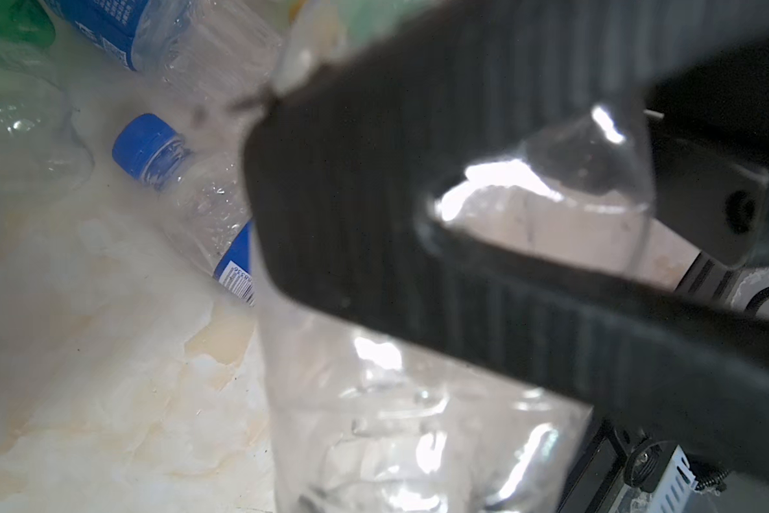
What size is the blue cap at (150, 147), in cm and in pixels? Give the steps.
Actual span ~ 2.9 cm
Opposite edges: (130, 175), (168, 124)
Span in pixels = sqrt((168 - 130)**2 + (175 - 124)**2) = 64 px
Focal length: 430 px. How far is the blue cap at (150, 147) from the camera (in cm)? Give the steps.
Depth = focal length * actual span / span in pixels = 430 * 2.9 / 64 = 19.5 cm
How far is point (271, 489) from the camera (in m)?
0.239
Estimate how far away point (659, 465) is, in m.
0.381
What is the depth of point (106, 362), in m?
0.214
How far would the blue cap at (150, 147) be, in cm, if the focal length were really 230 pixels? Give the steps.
Depth = focal length * actual span / span in pixels = 230 * 2.9 / 64 = 10.4 cm
